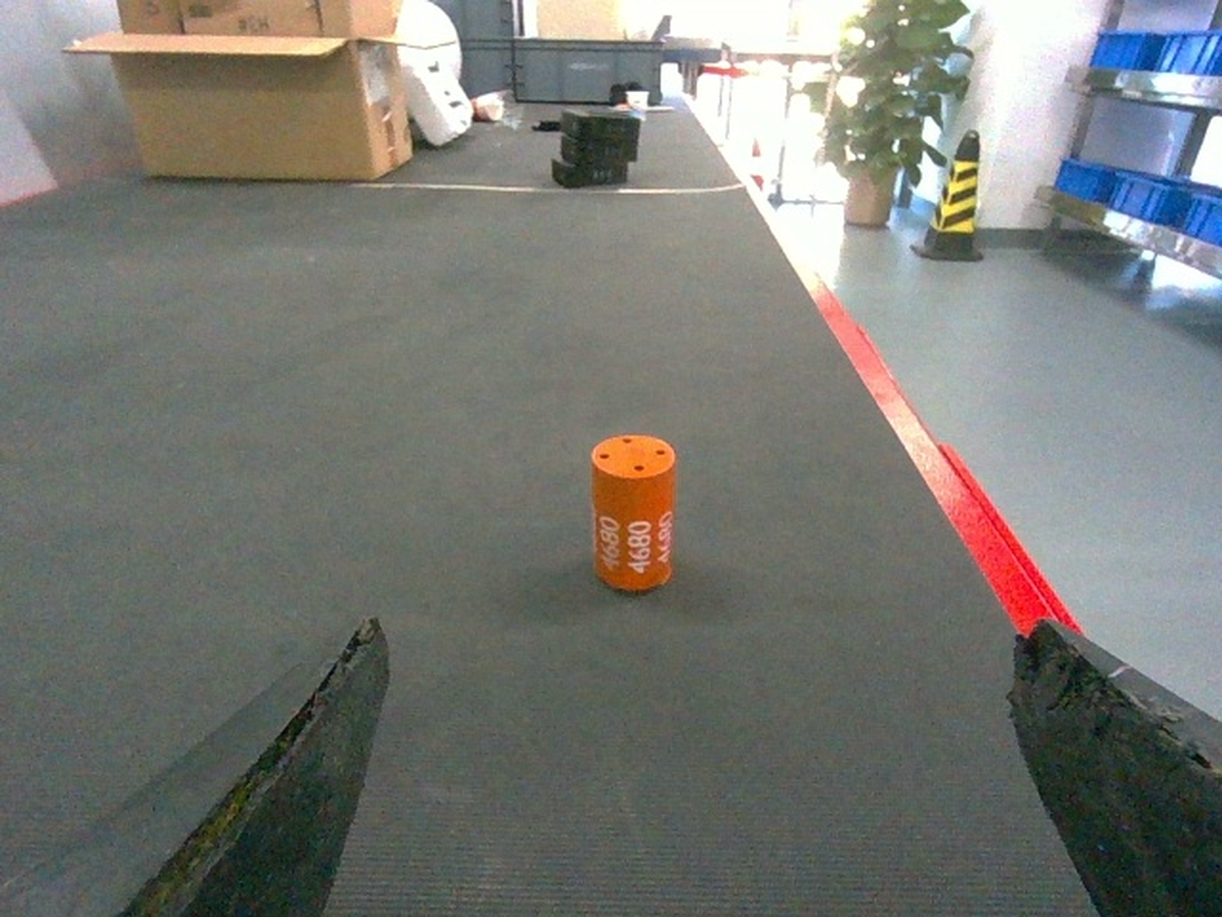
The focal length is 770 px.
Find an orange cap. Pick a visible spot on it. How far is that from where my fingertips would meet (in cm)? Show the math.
Where the fingertips would meet: at (691, 648), depth ≈ 10.1 cm
Orange cap: at (634, 467), depth ≈ 40.3 cm
Forward = object depth - fingertip depth = 40.3 - 10.1 = 30.2 cm
Right of the fingertips ≈ -0.3 cm
Down from the fingertips ≈ -2.7 cm
Distance = √(forward² + right² + down²) = √(30.2² + (-0.3)² + (-2.7)²) = 30.3 cm
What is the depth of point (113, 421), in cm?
61.5
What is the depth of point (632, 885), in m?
0.292
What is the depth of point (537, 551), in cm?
46.8
